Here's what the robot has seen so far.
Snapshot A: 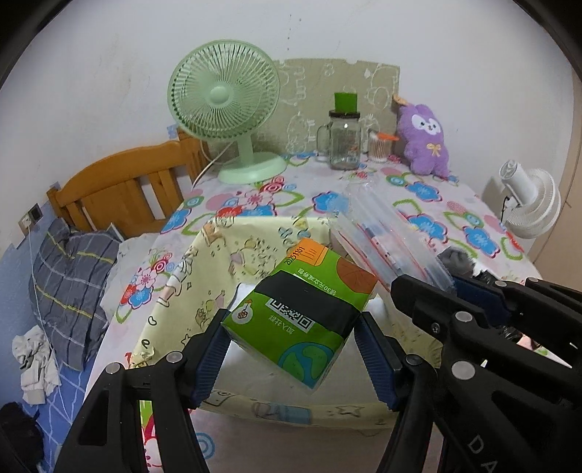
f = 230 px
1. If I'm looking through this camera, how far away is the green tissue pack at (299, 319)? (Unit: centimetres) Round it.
I'd say 10 centimetres.
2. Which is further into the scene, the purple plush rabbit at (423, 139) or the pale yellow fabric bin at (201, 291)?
The purple plush rabbit sits farther back.
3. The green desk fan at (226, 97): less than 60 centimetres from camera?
Yes.
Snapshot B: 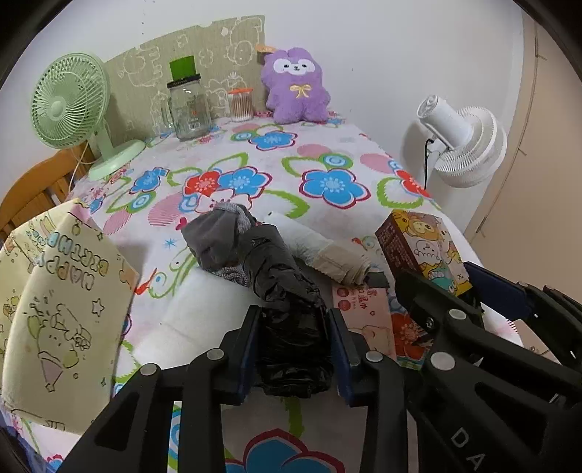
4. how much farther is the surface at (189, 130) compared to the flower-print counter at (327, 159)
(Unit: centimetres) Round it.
9 centimetres more distance.
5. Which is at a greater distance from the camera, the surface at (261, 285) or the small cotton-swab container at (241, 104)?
The small cotton-swab container at (241, 104) is more distant.
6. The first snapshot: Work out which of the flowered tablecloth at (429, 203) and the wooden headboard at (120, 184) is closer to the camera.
The flowered tablecloth is closer to the camera.
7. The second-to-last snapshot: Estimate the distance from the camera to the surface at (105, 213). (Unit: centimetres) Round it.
Maybe 71 centimetres.
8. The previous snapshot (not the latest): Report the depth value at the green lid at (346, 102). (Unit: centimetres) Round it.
Close to 42 centimetres.
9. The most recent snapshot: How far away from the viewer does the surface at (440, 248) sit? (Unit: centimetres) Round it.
The surface at (440, 248) sits about 11 centimetres away.
